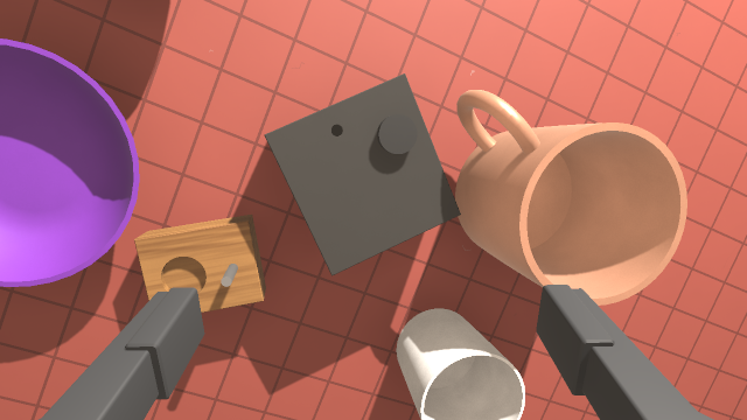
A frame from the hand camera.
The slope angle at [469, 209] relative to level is 89°.
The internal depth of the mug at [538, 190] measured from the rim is 94 millimeters.
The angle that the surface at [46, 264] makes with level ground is 52°.
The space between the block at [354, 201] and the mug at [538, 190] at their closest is 13 millimeters.
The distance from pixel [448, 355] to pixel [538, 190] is 140 millimeters.
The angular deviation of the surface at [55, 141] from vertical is 90°.
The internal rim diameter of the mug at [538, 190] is 88 millimeters.
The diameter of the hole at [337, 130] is 7 millimeters.
